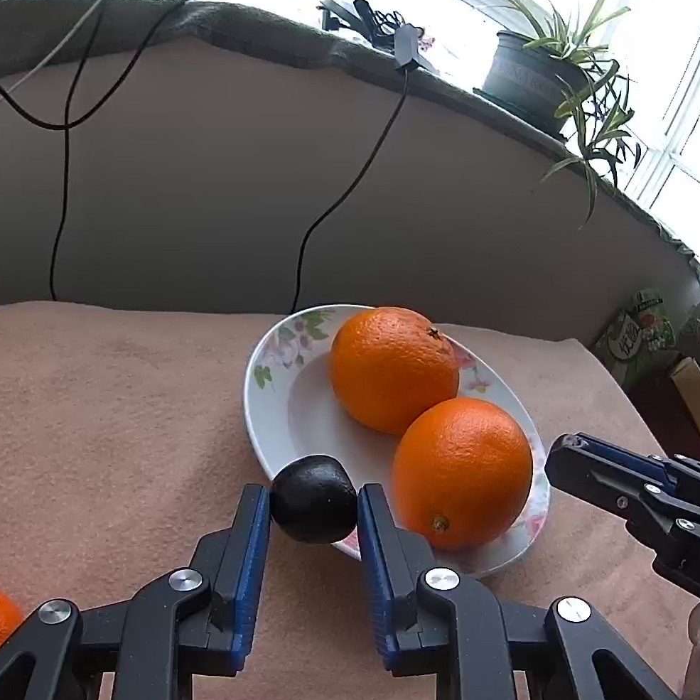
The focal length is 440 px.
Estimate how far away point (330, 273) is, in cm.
45.2
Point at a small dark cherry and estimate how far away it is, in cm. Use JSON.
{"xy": [314, 500], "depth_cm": 11.1}
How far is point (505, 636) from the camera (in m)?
0.061
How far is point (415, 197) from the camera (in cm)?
41.4
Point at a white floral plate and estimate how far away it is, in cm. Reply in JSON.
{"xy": [276, 403], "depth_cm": 21.1}
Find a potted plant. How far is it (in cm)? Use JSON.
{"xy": [541, 72], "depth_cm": 37.7}
